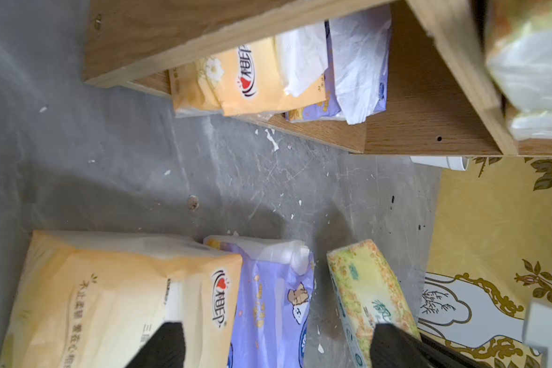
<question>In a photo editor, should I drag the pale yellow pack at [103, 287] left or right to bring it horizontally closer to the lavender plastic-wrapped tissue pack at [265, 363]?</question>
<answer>right</answer>
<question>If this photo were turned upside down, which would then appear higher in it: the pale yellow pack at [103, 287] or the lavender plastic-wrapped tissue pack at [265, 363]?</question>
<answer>the lavender plastic-wrapped tissue pack</answer>
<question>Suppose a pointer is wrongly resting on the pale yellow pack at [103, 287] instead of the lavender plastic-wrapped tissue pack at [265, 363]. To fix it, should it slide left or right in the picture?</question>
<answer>right</answer>
